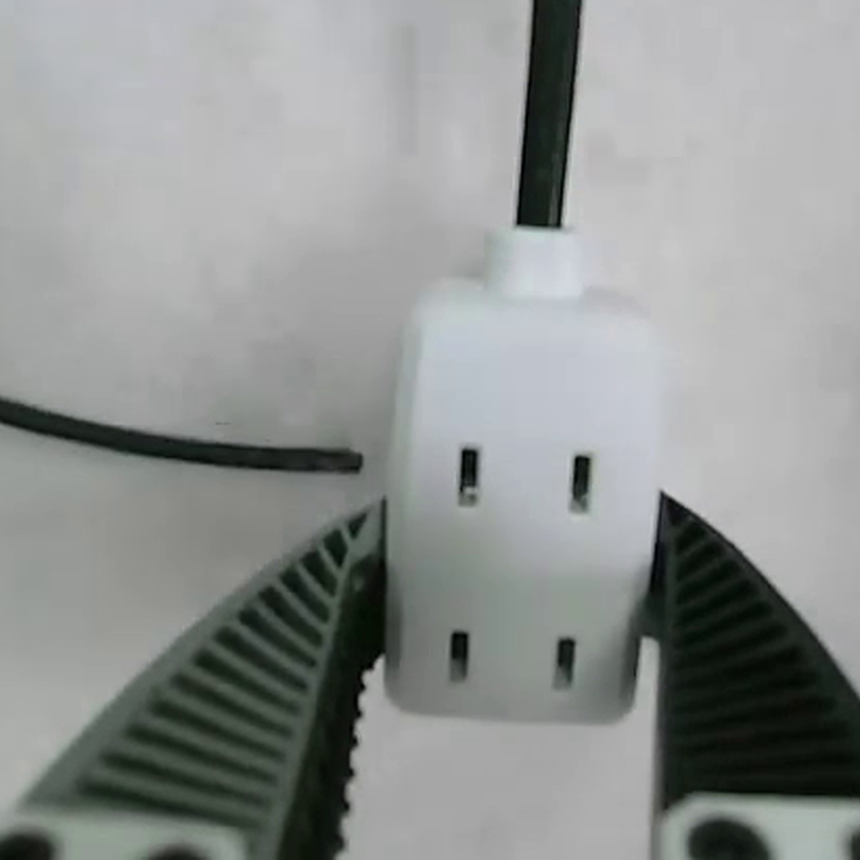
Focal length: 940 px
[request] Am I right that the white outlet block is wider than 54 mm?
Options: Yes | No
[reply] No
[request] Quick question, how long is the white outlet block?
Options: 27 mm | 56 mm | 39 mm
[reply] 56 mm
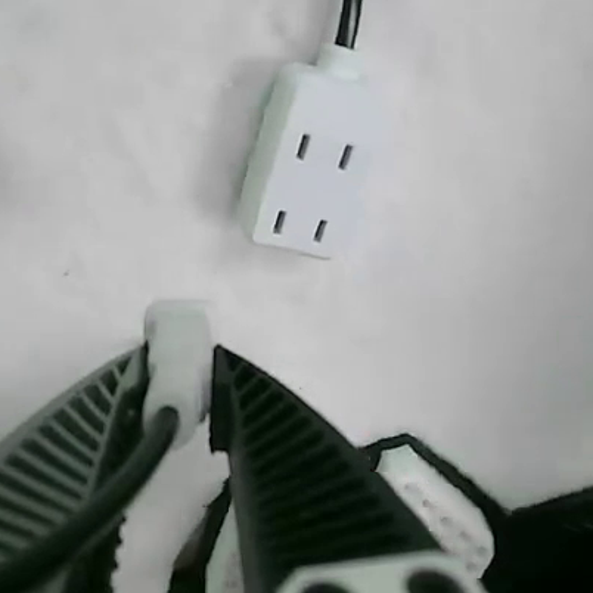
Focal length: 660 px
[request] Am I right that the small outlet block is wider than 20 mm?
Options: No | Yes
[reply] Yes
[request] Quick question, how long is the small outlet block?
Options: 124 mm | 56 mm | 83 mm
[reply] 56 mm
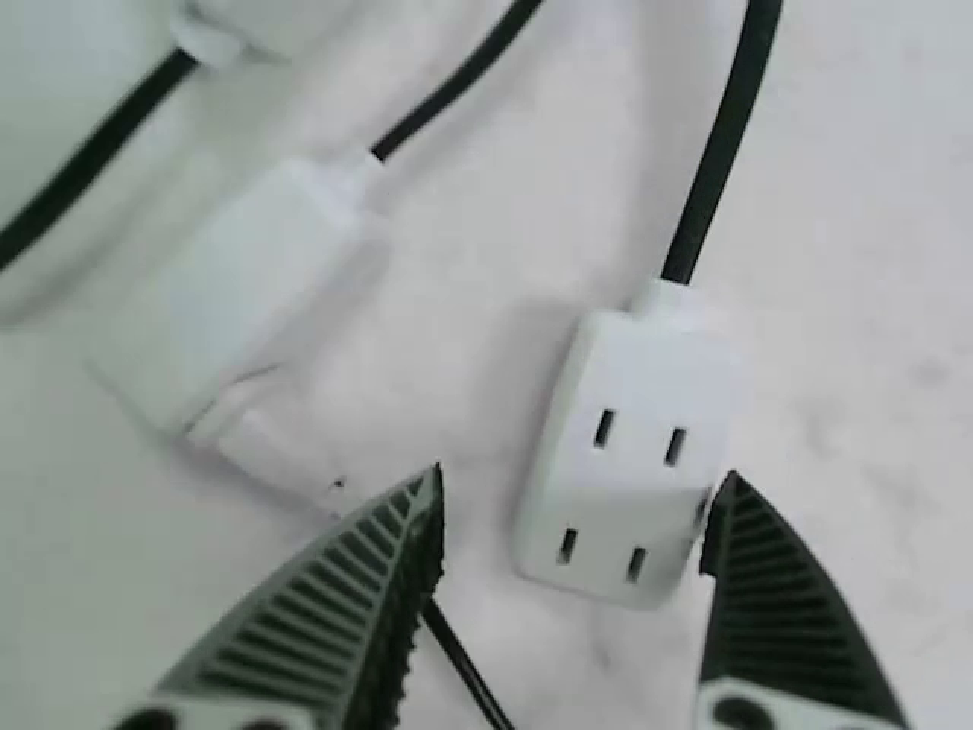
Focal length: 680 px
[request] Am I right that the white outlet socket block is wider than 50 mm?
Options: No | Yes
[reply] No
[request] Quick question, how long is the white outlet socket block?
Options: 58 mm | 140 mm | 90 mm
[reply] 58 mm
